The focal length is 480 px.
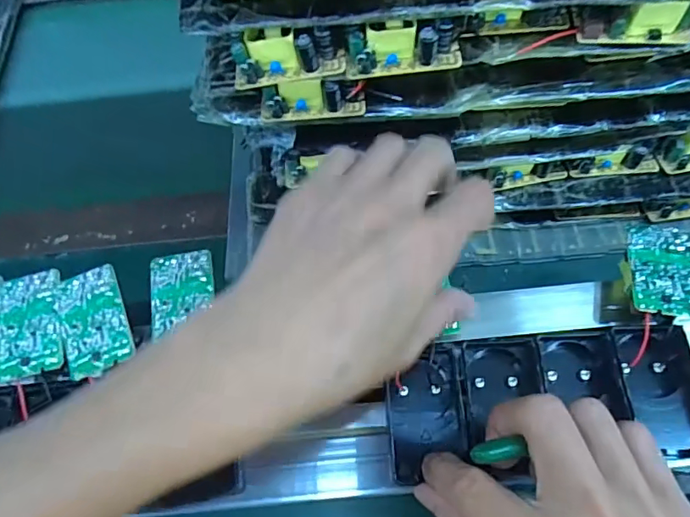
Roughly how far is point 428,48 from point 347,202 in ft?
0.360

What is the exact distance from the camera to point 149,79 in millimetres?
584

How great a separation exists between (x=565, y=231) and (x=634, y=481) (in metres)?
0.221

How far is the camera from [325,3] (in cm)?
25.5

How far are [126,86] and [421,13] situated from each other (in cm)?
44.4

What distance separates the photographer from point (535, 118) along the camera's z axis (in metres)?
0.320

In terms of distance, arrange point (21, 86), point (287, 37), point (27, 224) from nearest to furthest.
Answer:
point (287, 37)
point (27, 224)
point (21, 86)

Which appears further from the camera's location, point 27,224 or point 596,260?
point 27,224

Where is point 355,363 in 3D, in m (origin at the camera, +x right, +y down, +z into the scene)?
(0.004, 0.041, 0.189)

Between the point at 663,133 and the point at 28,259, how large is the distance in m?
0.512

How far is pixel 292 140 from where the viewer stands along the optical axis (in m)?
0.313

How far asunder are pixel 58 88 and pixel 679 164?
607 millimetres

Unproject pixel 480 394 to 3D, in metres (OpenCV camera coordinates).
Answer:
(0.081, 0.081, 0.289)

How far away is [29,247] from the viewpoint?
41.7 cm

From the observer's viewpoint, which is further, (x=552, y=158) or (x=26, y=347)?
(x=552, y=158)

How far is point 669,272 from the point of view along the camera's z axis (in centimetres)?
27.6

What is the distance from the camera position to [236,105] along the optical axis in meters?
0.309

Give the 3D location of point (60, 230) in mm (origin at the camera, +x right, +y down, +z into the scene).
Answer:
(-252, -24, 428)

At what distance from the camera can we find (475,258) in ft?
1.246

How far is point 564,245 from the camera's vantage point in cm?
37.5

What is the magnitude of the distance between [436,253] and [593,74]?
19.9 centimetres

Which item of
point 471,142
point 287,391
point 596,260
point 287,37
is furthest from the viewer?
point 596,260

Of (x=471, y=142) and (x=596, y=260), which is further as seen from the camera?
(x=596, y=260)
